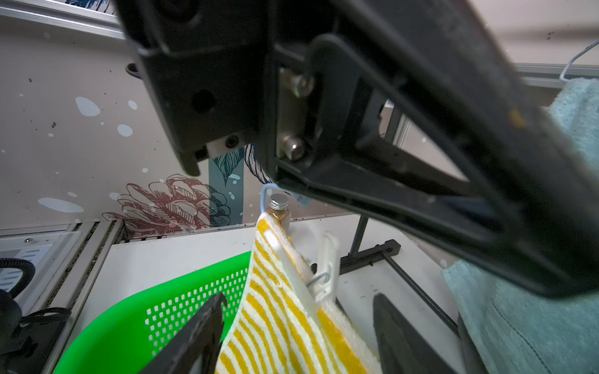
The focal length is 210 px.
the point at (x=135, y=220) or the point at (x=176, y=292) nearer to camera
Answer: the point at (x=176, y=292)
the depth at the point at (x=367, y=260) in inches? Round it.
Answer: approx. 19 inches
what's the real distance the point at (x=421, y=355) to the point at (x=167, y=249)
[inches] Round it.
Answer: approx. 19 inches
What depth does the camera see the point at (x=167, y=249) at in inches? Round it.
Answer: approx. 17 inches
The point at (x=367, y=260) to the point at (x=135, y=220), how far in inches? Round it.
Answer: approx. 22 inches
